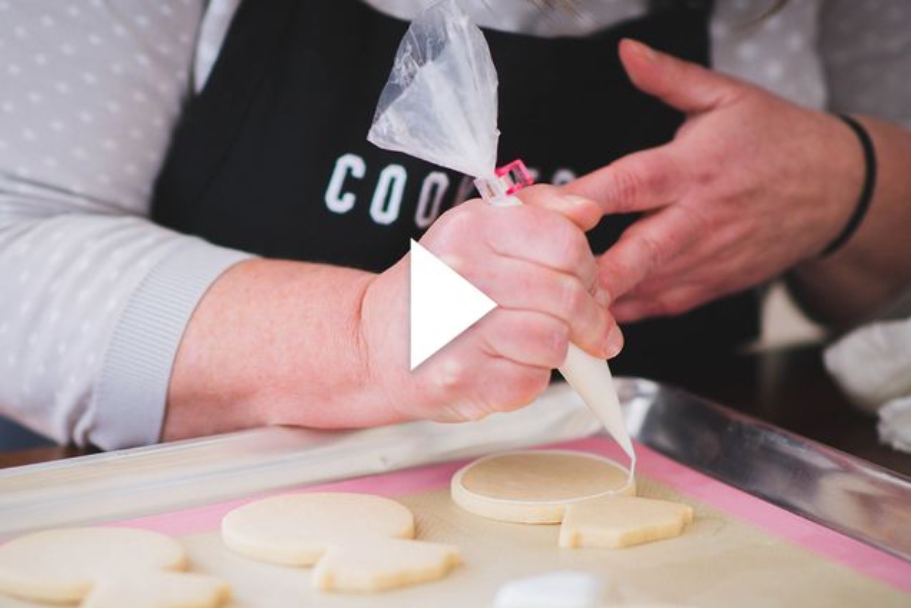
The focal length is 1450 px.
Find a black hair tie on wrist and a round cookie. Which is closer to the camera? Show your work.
Black hair tie on wrist: at (864, 190), depth ~ 71.3 cm
Round cookie: at (536, 484), depth ~ 55.9 cm
Comparison: 55.9 < 71.3
Closer to the camera: round cookie
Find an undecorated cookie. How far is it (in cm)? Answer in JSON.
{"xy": [337, 541], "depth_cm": 50.0}
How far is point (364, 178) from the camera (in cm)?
66.7
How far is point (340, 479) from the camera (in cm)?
57.3
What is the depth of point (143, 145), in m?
0.64
